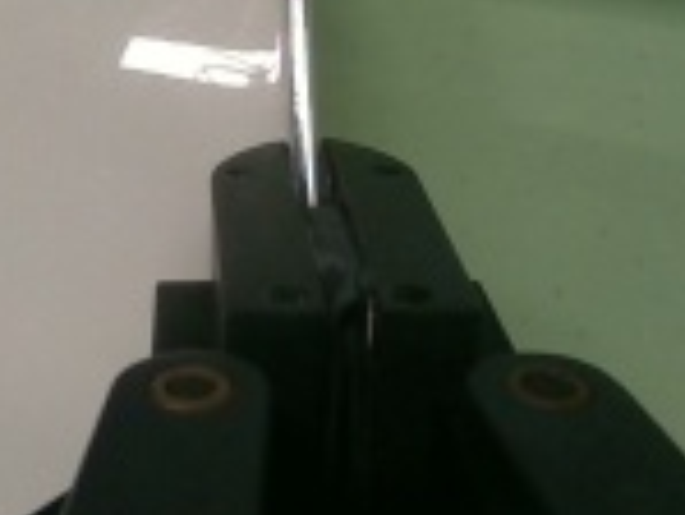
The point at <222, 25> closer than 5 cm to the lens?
No.
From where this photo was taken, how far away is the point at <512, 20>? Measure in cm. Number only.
12.2
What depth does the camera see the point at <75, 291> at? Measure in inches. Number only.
4.7
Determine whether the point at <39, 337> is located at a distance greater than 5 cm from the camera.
Yes.
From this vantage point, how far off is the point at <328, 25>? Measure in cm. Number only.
12.5
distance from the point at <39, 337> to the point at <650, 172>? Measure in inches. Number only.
2.9
